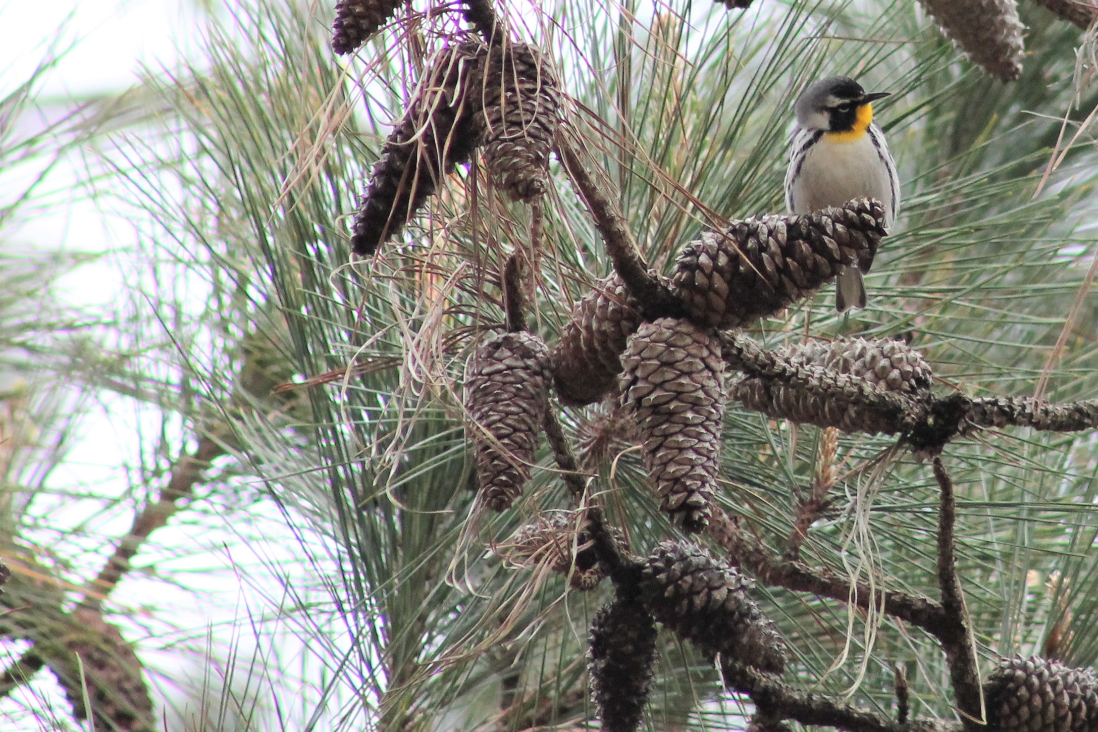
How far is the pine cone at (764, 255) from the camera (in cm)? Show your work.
Opposite edges: (672, 292), (886, 227)
Actual span ≈ 9.4 cm
Apparent span = sqrt((886 - 672)^2 + (292 - 227)^2) = 224 px
Focal length ≈ 21000 px
Distance from the camera = focal length * actual span / apparent span = 21000 * 9.4 / 224 = 881.2 cm
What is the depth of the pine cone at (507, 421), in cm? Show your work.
Opposite edges: (526, 331), (487, 506)
Actual span ≈ 7.6 cm
Apparent span = sqrt((526 - 487)^2 + (506 - 331)^2) = 179 px
Distance from the camera = focal length * actual span / apparent span = 21000 * 7.6 / 179 = 891.6 cm
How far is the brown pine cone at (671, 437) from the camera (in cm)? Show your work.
Opposite edges: (687, 319), (687, 532)
Actual span ≈ 8.9 cm
Apparent span = 532 - 319 = 213 px
Distance from the camera = focal length * actual span / apparent span = 21000 * 8.9 / 213 = 877.5 cm
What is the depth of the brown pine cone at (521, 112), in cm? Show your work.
Opposite edges: (520, 42), (520, 200)
Actual span ≈ 6.6 cm
Apparent span = 200 - 42 = 158 px
Distance from the camera = focal length * actual span / apparent span = 21000 * 6.6 / 158 = 877.2 cm
